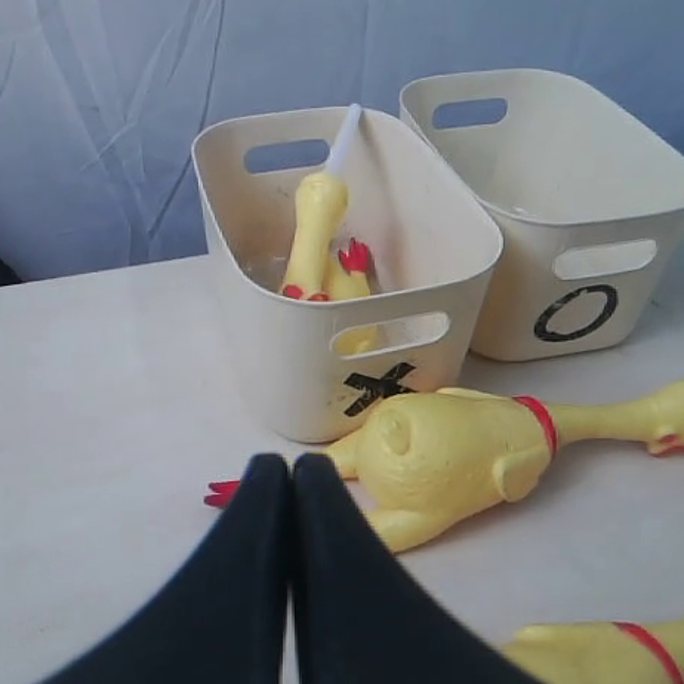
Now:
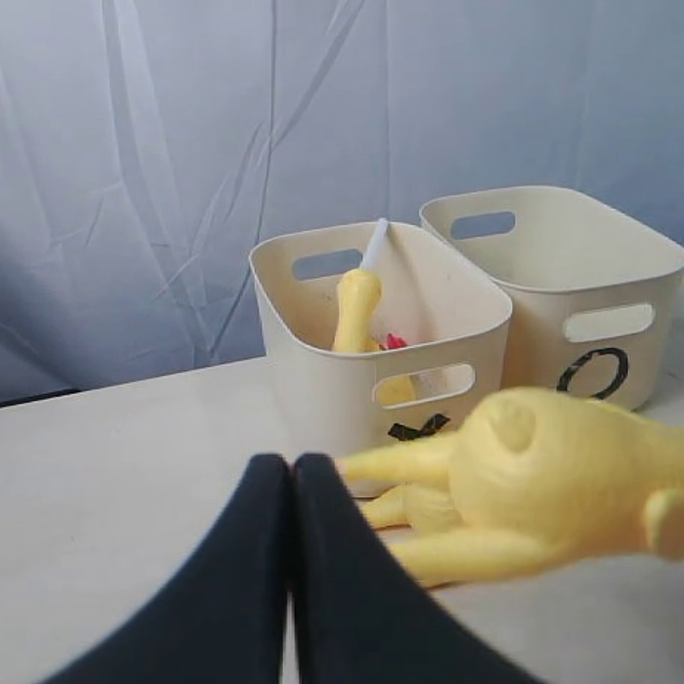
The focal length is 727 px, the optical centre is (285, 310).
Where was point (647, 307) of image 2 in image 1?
[650, 243]
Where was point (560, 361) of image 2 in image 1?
[544, 298]
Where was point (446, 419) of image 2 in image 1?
[411, 368]
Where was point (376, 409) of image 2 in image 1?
[333, 359]
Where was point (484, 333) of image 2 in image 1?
[464, 281]
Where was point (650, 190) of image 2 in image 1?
[655, 73]
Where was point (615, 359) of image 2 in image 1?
[603, 296]
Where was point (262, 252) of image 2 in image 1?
[207, 141]
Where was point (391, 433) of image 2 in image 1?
[348, 382]
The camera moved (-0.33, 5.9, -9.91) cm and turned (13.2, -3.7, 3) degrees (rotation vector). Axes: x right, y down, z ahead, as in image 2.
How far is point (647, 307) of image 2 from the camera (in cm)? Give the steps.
In image 1: (650, 243)
Lens distortion: small
With the camera's turn undone = (650, 243) rotated by (-13.2, 3.7, -3) degrees = (712, 391)
Shift in y = 391 − 307 = 84 px
Pixels from centre = 391 − 310 = 81 px
Depth = (focal length × move down − pixels from centre × move ahead) ÷ shift = (727 × 5.9 − 81 × (-9.91)) ÷ 84 = (4289.3 − (-802.71)) ÷ 84 = 5092.01 ÷ 84 = 60.6 cm
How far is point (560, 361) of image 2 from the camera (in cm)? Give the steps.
In image 1: (544, 298)
Lens distortion: small
With the camera's turn undone = (544, 298) rotated by (-13.2, 3.7, -3) degrees = (608, 454)
Shift in y = 454 − 361 = 93 px
Pixels from centre = 454 − 310 = 144 px
Depth = (focal length × move down − pixels from centre × move ahead) ÷ shift = (727 × 5.9 − 144 × (-9.91)) ÷ 93 = (4289.3 − (-1427.04)) ÷ 93 = 5716.34 ÷ 93 = 61.5 cm
